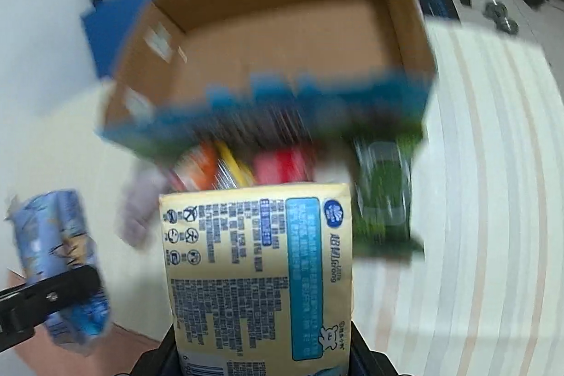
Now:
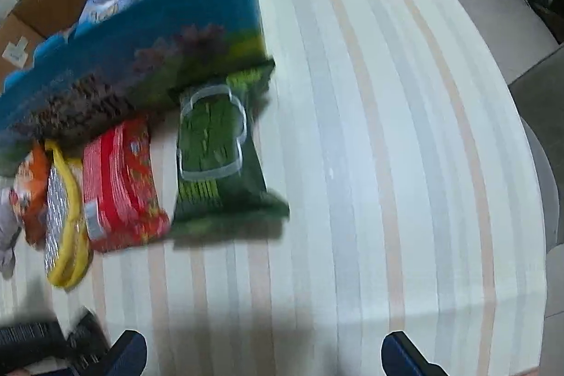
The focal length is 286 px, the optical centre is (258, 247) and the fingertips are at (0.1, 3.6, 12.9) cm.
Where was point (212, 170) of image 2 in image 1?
[384, 216]
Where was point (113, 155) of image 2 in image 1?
[294, 174]
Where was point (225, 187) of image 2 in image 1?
[391, 232]
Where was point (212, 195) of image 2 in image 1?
[379, 236]
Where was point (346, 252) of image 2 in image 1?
[449, 282]
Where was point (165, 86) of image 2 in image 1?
[341, 129]
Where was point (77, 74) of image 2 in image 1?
[279, 109]
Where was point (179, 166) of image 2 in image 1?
[357, 203]
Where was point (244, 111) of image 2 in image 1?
[407, 172]
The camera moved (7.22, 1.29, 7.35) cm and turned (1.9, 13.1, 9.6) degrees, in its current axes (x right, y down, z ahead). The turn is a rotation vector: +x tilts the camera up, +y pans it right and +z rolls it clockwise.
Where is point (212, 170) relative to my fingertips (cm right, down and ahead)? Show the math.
Same point in image 1: (384, 216)
Lens distortion: too large to triangulate
Depth ~ 16.5 cm
Right of the camera ~ -2.8 cm
Down from the camera ~ -4.6 cm
From the fingertips = (right, down, depth) - fingertips = (-2.8, -4.6, 16.5) - (0.1, 3.6, 12.9) = (-2.9, -8.2, 3.6) cm
If I closed now, would that point be between the fingertips? no
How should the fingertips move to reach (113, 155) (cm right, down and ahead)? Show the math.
Same point in image 1: (294, 174)
Lens distortion: too large to triangulate
Depth ~ 19.3 cm
Right of the camera ~ -11.2 cm
Down from the camera ~ -7.1 cm
From the fingertips = (right, down, depth) - fingertips = (-11.2, -7.1, 19.3) - (0.1, 3.6, 12.9) = (-11.3, -10.7, 6.4) cm
If I closed now, would that point be between the fingertips? no
